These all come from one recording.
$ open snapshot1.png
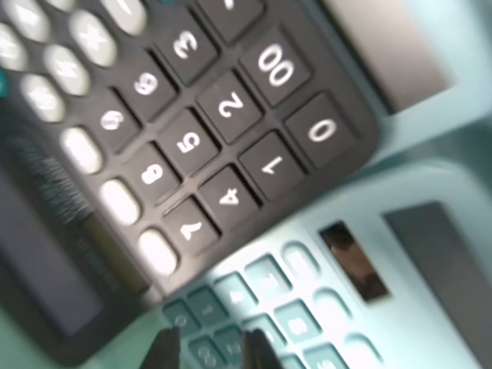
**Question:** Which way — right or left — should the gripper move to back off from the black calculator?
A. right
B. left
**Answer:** A

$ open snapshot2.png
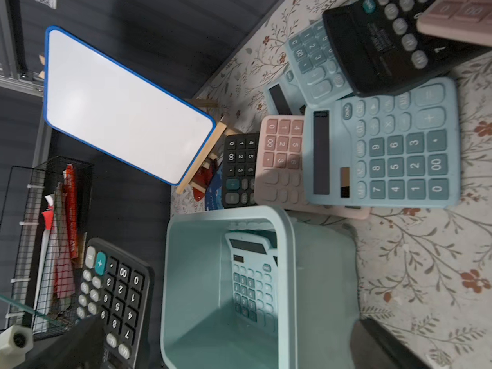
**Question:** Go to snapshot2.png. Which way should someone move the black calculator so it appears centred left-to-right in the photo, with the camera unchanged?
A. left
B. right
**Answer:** A

